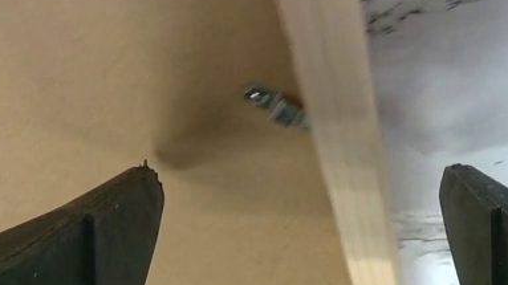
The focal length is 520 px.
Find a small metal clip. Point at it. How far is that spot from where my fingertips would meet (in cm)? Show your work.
Where the fingertips would meet: pixel (300, 179), depth ≈ 14.9 cm
Small metal clip: pixel (284, 113), depth ≈ 15.6 cm
Forward = object depth − fingertip depth = 15.6 − 14.9 = 0.7 cm
Right of the fingertips ≈ -0.5 cm
Down from the fingertips ≈ -1.9 cm
Straight-line distance = √(forward² + right² + down²) = √(0.7² + (-0.5)² + (-1.9)²) = 2.1 cm
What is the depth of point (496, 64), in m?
0.139
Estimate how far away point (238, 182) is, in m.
0.177
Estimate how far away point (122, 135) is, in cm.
16.9
